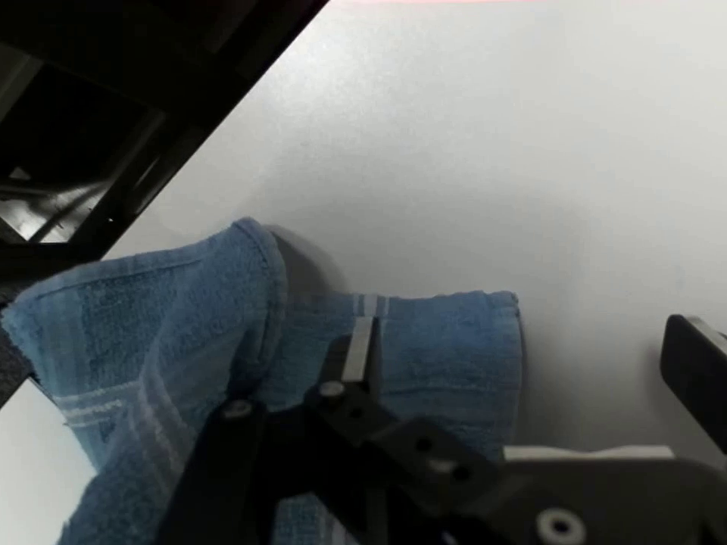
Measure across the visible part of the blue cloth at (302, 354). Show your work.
Physical size ~ 18.6 cm
Edges: (63, 413), (515, 302)
Apparent size = sqrt((515 - 63)**2 + (413 - 302)**2) = 465 px
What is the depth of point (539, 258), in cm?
21.4
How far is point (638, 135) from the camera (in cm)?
20.8
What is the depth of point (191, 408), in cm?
15.4
